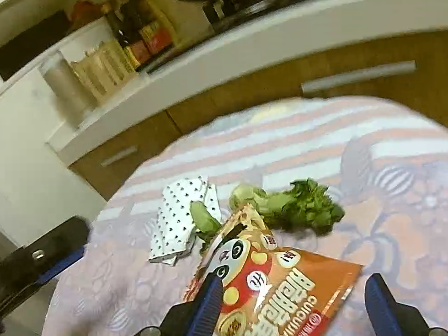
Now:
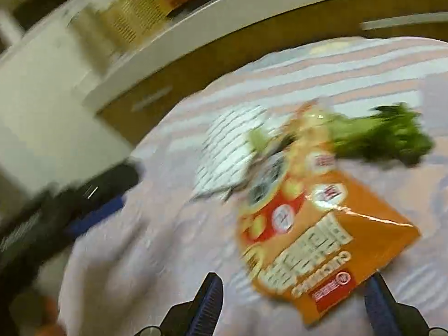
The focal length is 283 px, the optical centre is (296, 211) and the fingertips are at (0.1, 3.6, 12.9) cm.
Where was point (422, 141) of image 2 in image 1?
[332, 212]
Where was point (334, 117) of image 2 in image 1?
[258, 192]
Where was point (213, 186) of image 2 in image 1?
[163, 252]
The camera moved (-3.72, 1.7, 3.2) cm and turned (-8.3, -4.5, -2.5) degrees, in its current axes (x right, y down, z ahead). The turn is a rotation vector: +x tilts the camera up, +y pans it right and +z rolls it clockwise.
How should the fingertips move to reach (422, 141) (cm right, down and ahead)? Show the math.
In image 1: (332, 212)
Lens distortion: too large to triangulate
Depth by eye ≈ 15.0 cm
Right of the camera ≈ 7.4 cm
Down from the camera ≈ -4.1 cm
From the fingertips = (right, down, depth) − fingertips = (7.4, -4.1, 15.0) − (0.1, 3.6, 12.9) = (7.3, -7.7, 2.1) cm
Would closing now pinch that exact spot? no
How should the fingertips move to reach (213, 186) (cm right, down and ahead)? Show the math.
In image 1: (163, 252)
Lens distortion: too large to triangulate
Depth by eye ≈ 21.3 cm
Right of the camera ≈ -6.5 cm
Down from the camera ≈ -2.0 cm
From the fingertips = (right, down, depth) − fingertips = (-6.5, -2.0, 21.3) − (0.1, 3.6, 12.9) = (-6.6, -5.6, 8.4) cm
Would closing now pinch that exact spot? no
